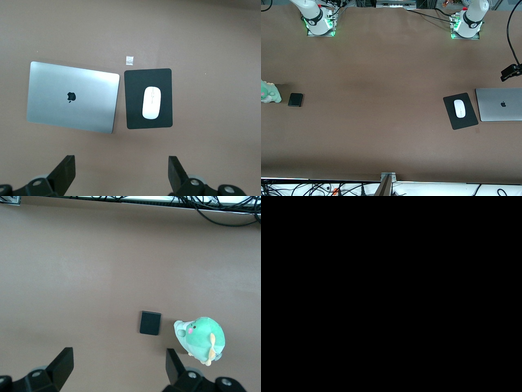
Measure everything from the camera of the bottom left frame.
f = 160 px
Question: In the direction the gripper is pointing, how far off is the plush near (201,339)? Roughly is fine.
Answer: 25 centimetres

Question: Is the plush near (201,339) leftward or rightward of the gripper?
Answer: right

